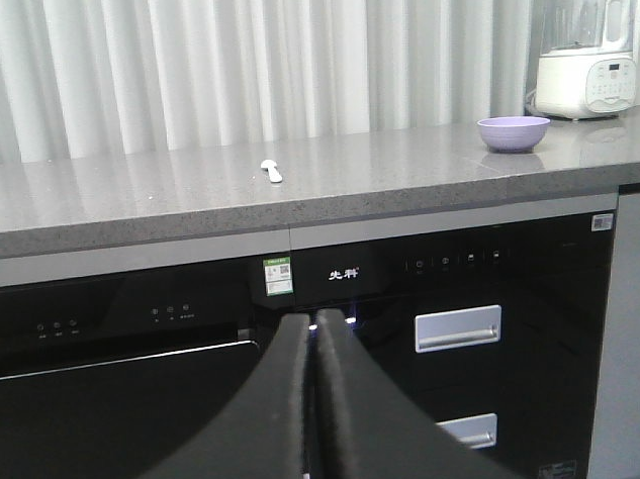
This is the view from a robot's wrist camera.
From the viewpoint of this photo, the surface at (464, 223) is 3 ft away.
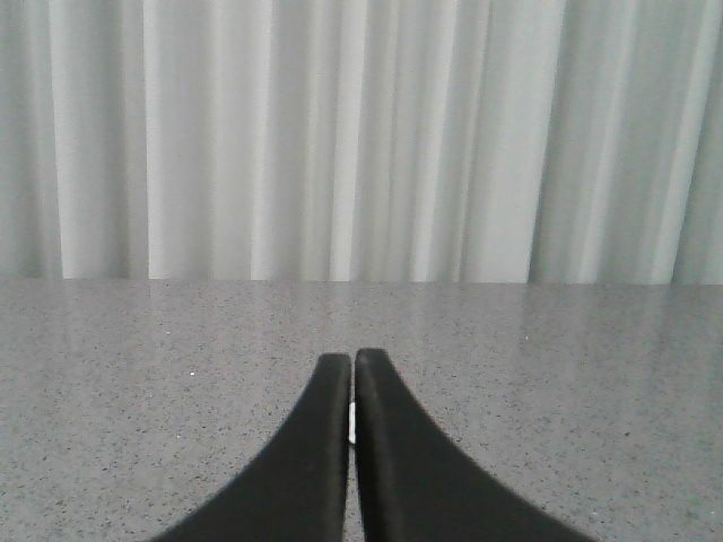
From the viewpoint of this photo, the surface at (689, 369) is 2 ft away.
